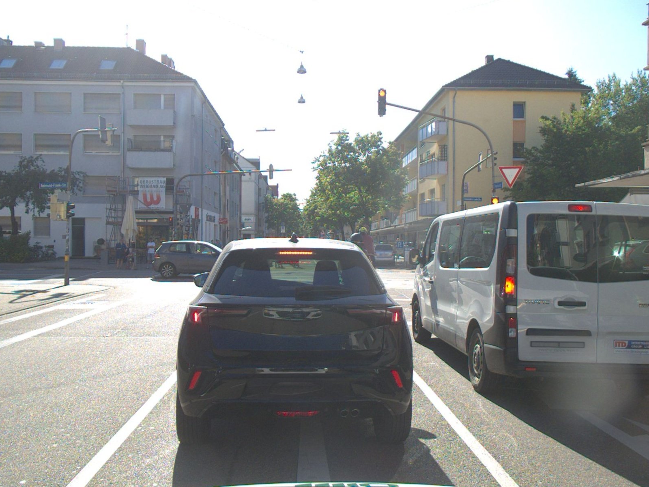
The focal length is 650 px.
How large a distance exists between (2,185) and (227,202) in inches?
1416

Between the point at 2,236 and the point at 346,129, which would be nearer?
the point at 2,236

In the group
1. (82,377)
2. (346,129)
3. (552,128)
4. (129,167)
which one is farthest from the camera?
(346,129)

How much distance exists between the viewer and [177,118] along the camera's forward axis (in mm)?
46509

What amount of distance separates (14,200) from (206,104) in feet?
63.1

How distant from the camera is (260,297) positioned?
4.54 m

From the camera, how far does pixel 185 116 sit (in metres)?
46.5

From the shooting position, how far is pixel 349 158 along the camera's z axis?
5539 centimetres

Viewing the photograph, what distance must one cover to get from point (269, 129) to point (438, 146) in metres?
13.4

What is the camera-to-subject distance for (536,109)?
4751 cm

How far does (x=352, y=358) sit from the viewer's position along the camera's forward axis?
449 centimetres

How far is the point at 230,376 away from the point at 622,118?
44259 millimetres

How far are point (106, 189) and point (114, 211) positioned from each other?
169 cm

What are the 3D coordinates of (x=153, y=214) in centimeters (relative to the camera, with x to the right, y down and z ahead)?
(-1217, -197, 4646)

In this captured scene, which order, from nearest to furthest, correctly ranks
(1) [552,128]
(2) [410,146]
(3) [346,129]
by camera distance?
1. (1) [552,128]
2. (3) [346,129]
3. (2) [410,146]

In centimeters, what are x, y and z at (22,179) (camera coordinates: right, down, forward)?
(-1815, -365, 3905)

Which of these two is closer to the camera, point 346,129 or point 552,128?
point 552,128

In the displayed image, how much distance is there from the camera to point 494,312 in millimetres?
6627

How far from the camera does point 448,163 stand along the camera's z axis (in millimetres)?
47561

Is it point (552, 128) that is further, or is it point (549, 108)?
point (549, 108)

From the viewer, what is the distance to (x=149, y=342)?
998 centimetres

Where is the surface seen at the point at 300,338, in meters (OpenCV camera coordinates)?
(-0.17, 0.63, 4.58)

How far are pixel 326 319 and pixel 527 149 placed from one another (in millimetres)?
41876
